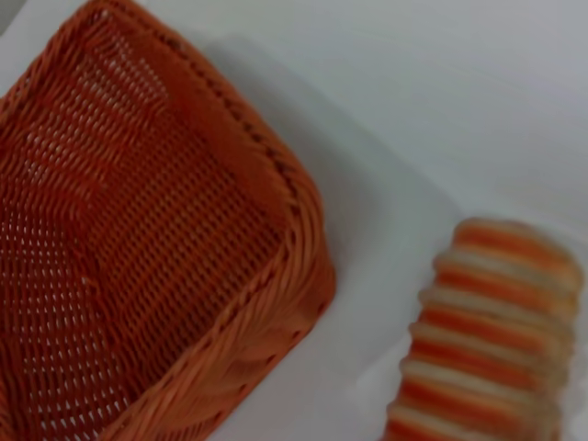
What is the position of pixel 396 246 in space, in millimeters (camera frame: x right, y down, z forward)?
(52, 13, 301)

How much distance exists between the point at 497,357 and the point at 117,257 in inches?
10.98

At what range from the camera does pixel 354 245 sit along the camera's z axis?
315 millimetres

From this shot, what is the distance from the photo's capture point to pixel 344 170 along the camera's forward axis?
339 millimetres

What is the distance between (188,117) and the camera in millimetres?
402

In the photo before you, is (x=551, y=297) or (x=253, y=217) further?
(x=253, y=217)

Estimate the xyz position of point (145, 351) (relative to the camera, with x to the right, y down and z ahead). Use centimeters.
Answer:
(-9.9, 8.3, 35.7)

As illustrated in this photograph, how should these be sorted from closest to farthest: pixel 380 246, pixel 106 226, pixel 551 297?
1. pixel 551 297
2. pixel 380 246
3. pixel 106 226

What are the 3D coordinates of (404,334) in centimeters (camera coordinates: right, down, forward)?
(5.3, 5.7, 28.1)

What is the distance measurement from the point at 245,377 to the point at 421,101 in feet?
0.610

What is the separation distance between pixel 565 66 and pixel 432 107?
2.78 inches

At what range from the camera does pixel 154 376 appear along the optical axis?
13.57 inches

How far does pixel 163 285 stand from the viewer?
0.373 metres

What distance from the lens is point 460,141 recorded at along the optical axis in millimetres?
306

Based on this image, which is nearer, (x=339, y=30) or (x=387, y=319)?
(x=387, y=319)

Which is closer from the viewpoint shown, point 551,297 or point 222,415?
point 551,297

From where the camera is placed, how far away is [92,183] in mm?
434

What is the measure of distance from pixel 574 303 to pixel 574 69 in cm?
13.0

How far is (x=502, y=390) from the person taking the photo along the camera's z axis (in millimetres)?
217

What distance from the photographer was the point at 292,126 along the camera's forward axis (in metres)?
0.374

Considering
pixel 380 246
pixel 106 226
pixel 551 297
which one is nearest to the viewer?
pixel 551 297

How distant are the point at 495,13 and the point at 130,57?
0.247 m
